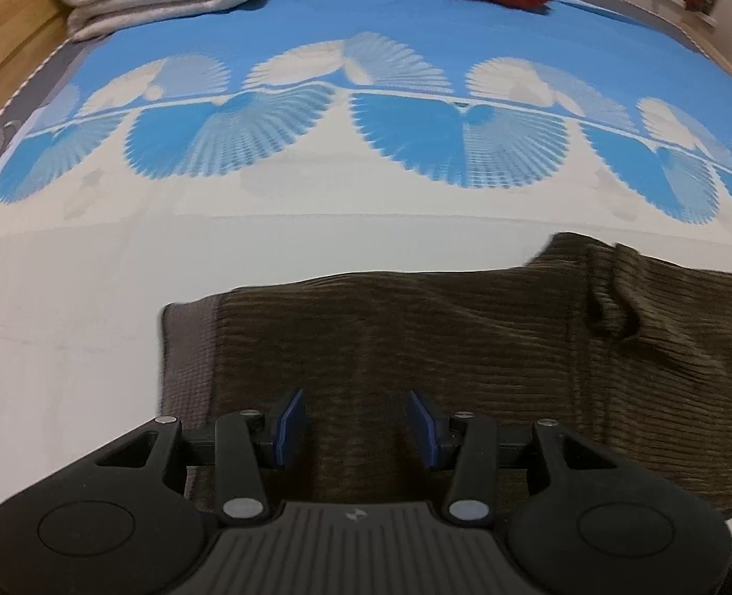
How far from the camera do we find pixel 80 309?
0.927ft

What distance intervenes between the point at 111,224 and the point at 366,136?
28.3 centimetres

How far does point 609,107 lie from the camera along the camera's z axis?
0.438m

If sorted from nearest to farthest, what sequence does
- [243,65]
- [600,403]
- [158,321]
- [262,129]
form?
1. [600,403]
2. [158,321]
3. [262,129]
4. [243,65]

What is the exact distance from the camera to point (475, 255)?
12.38 inches

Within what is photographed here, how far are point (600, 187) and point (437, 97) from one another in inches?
8.65

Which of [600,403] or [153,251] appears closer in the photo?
[600,403]

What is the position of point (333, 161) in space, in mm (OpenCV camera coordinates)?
(-31, -134, 361)

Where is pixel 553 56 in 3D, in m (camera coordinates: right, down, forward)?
(0.321, -0.410, 0.499)

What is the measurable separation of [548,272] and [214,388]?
0.240 meters

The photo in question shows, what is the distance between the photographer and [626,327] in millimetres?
239

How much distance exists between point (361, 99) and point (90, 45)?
0.731 m

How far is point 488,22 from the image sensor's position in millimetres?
542

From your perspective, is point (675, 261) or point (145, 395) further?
point (675, 261)

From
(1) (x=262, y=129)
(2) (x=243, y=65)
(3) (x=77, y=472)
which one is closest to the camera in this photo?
(3) (x=77, y=472)

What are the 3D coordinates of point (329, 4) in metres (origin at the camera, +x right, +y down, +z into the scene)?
(-0.065, -0.544, 0.557)

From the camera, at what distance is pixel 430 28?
1.680 feet

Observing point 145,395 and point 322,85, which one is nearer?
point 145,395

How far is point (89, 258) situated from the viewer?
1.008 feet

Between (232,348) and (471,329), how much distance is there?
15.1cm

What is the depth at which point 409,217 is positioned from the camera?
0.332 meters

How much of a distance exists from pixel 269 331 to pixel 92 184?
1.090 ft

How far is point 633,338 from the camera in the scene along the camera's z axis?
0.767ft
